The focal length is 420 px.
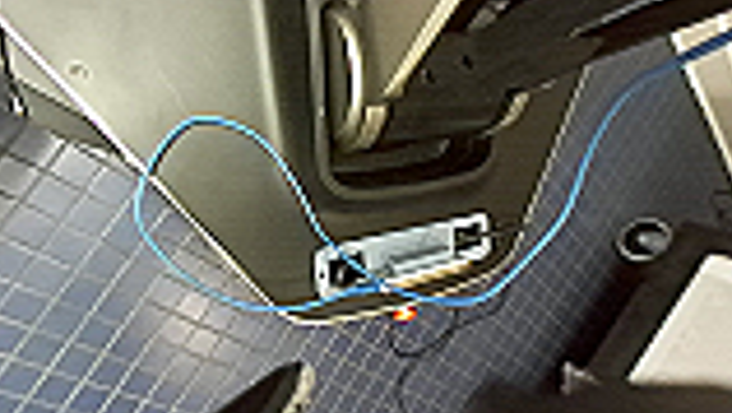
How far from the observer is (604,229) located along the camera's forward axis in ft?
3.908

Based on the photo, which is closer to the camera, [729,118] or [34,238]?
[34,238]

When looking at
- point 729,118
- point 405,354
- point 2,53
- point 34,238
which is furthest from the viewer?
point 729,118

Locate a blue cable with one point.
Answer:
(192, 136)

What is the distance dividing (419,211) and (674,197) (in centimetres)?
125.5

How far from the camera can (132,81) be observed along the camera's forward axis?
1.048 ft

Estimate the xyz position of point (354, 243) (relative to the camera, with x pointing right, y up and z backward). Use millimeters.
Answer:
(-12, -38, -423)

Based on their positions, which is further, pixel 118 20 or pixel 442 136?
pixel 442 136

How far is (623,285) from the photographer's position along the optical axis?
1298 millimetres

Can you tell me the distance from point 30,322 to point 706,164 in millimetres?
1785

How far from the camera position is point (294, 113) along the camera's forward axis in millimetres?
368

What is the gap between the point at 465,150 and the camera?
1.576ft

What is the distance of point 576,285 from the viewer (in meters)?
1.188

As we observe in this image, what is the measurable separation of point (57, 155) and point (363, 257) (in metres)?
0.461

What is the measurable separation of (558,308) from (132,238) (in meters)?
1.076

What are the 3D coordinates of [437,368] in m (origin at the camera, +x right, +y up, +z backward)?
(0.174, -0.394, -1.001)

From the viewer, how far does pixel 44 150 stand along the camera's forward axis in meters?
0.555

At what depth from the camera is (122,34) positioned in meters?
0.314
